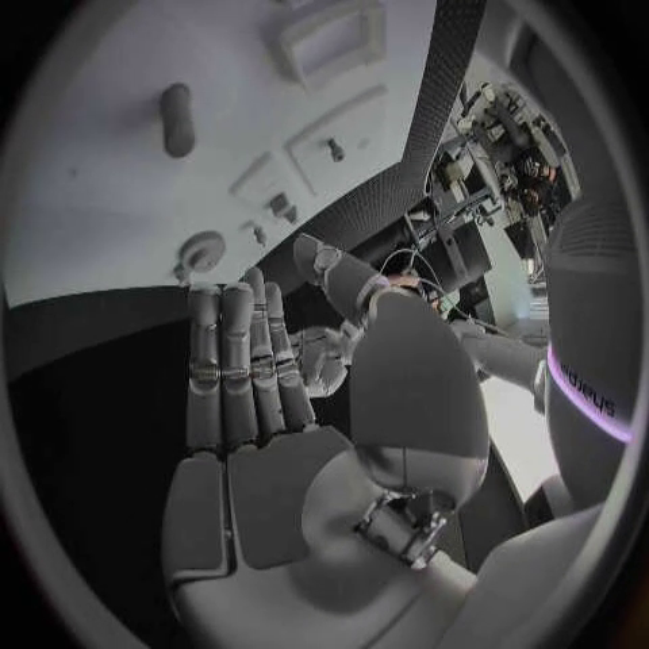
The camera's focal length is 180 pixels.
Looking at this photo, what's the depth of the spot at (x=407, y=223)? Approx. 99 cm
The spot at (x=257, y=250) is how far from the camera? Approx. 30 cm
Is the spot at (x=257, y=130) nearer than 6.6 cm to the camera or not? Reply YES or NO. NO
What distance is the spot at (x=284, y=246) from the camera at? Approx. 36 cm
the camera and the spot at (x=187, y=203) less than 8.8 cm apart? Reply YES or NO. NO
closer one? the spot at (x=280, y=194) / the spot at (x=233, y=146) The spot at (x=233, y=146)
